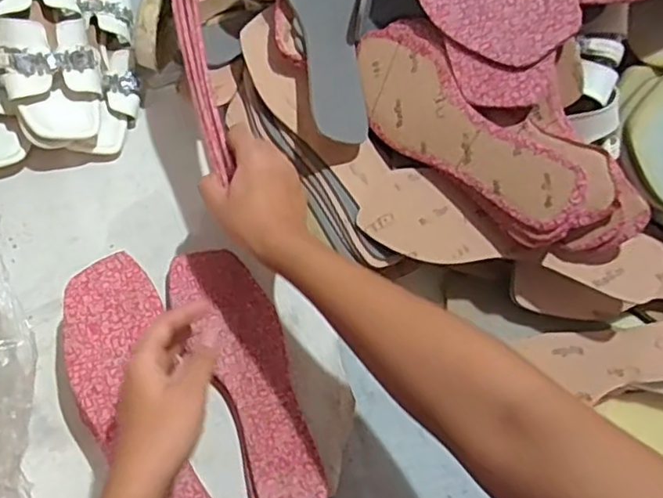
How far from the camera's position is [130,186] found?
620 millimetres

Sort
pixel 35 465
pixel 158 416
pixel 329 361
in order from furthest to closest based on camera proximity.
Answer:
1. pixel 329 361
2. pixel 35 465
3. pixel 158 416

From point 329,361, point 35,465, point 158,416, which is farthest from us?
point 329,361

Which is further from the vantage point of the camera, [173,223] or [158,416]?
[173,223]

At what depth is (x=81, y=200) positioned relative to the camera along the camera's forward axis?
0.606 m

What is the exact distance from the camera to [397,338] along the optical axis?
0.410 meters

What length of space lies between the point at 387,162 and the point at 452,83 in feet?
0.302

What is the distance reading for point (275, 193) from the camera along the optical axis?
1.618 feet

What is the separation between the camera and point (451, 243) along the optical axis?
1.844 feet

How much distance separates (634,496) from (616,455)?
2.7cm

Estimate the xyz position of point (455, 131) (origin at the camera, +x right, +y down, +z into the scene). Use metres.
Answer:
(0.102, -0.101, 0.553)

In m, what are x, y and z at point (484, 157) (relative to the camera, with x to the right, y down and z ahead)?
(0.123, -0.076, 0.539)

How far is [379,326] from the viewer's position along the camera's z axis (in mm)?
418

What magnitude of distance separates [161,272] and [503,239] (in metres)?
0.311

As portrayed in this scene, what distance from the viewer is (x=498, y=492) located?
0.357 meters

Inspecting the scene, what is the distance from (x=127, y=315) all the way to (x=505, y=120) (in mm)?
355

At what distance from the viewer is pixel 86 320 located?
1.636ft

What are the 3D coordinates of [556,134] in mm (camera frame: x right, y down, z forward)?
(176, -93, 532)

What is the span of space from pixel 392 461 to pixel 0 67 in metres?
0.526

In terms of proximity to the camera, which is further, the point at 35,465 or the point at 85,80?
the point at 85,80

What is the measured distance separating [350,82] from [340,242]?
0.150m

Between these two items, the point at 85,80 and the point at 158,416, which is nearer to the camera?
the point at 158,416

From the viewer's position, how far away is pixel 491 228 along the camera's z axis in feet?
1.828
